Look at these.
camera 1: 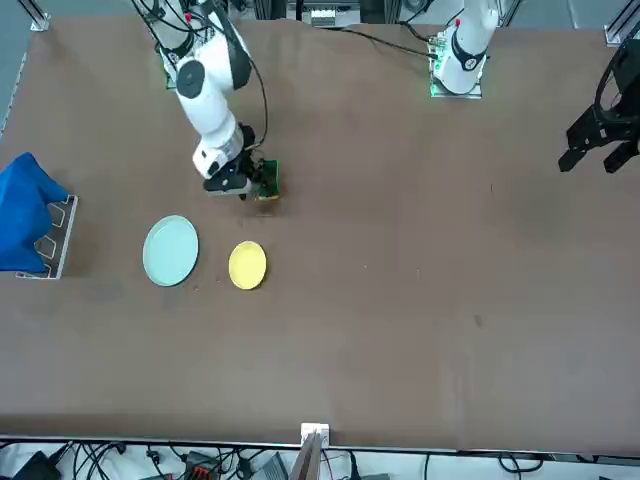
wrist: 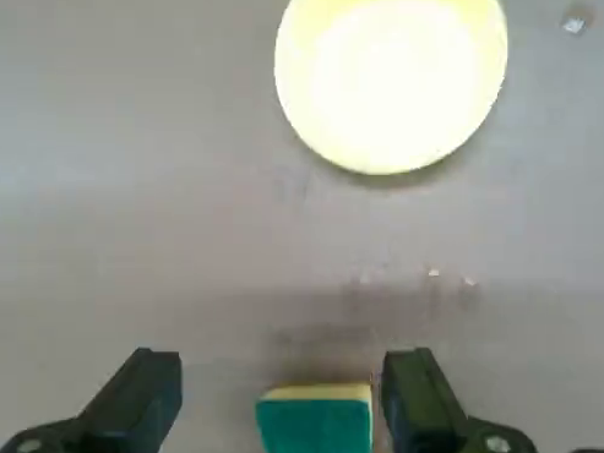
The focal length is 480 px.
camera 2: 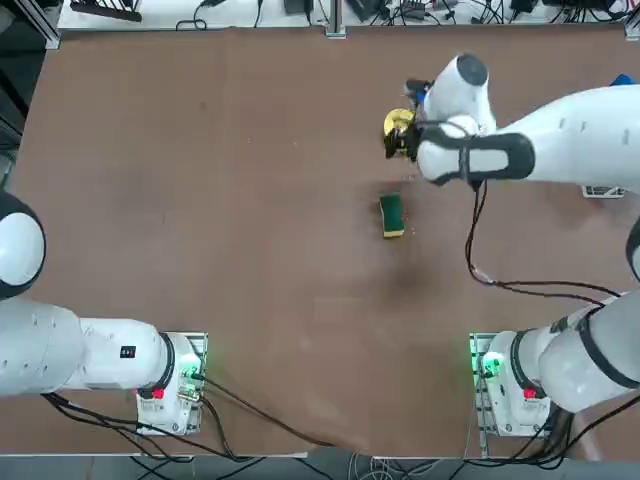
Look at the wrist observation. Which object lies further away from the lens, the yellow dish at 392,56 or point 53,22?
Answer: Point 53,22
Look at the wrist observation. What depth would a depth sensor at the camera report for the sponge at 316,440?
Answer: 26.4 cm
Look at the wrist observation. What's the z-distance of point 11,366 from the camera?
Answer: 36.0 cm
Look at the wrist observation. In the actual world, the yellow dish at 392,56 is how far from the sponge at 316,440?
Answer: 22.4 cm
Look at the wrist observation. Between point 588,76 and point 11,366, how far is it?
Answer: 43.5 cm
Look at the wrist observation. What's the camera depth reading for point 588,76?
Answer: 25.8 cm
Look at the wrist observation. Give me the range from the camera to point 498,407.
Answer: 27.7 cm
